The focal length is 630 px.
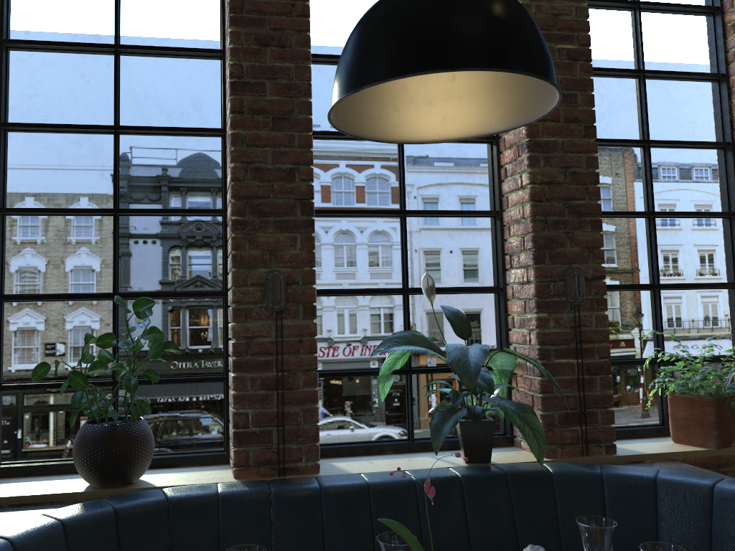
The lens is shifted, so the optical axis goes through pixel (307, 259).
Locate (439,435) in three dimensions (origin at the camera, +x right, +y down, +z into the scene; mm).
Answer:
(483, 643, 2303)

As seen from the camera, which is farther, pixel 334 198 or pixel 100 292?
pixel 334 198

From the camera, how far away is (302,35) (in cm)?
247

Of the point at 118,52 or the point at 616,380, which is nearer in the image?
the point at 118,52

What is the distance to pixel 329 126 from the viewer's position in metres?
2.76

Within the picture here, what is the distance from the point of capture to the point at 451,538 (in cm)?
217

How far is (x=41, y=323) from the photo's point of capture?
249cm

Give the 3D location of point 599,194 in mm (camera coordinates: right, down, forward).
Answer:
(1214, -271, 2629)

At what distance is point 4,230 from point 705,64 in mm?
3326

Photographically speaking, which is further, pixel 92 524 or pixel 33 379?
pixel 33 379

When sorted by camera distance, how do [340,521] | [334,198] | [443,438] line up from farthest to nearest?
1. [334,198]
2. [443,438]
3. [340,521]

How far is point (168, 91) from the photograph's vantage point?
265cm

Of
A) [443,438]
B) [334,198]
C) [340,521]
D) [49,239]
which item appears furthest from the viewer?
[334,198]

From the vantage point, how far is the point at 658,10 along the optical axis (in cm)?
310

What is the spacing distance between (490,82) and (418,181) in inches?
45.9

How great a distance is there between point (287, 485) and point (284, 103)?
1.40m

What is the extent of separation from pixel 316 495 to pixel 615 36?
2533 millimetres

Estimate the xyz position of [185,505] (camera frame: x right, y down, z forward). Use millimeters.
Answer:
(-397, 805, 2068)

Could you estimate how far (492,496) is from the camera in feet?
7.34

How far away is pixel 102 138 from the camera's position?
8.50 feet

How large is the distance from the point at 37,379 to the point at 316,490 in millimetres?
1040

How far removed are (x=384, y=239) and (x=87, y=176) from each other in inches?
49.9

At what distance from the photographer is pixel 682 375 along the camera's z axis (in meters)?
2.87
